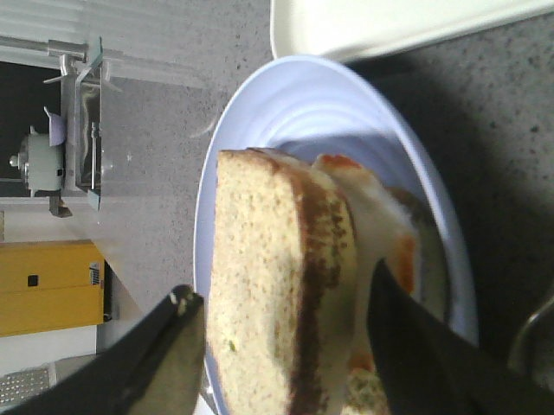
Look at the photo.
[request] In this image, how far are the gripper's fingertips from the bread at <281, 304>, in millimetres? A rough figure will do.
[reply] 16 mm.
